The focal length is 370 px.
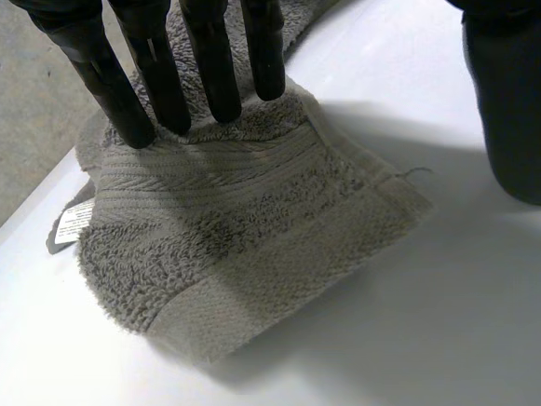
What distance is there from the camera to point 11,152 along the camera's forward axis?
0.581 meters

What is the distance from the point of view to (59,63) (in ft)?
1.919

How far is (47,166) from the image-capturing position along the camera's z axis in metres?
0.610

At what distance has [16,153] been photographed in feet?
1.916

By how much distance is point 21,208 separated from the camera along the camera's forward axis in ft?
1.887

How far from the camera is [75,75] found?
0.603 m

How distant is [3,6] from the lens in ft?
1.744

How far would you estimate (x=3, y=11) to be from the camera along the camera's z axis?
533 millimetres

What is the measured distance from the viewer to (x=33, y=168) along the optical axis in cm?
60.1
